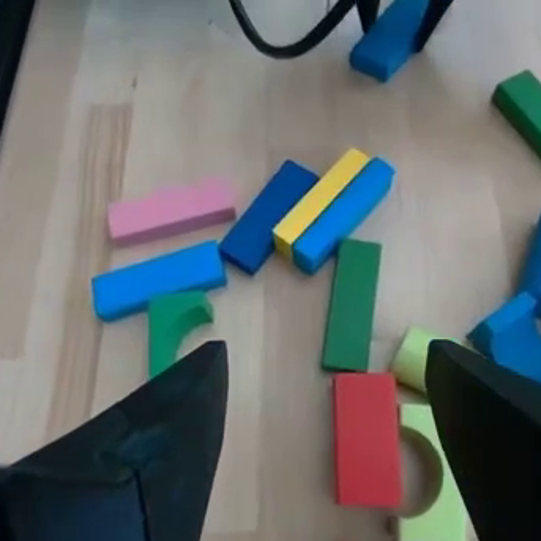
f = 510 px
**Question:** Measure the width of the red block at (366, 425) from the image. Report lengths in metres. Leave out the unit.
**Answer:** 0.028

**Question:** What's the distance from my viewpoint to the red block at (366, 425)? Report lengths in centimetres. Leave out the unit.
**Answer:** 24.0

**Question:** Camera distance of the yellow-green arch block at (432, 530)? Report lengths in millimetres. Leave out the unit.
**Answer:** 222

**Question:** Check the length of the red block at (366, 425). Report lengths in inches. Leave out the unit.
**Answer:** 2.3

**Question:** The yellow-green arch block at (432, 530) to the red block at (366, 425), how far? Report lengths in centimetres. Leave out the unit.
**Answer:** 5.2

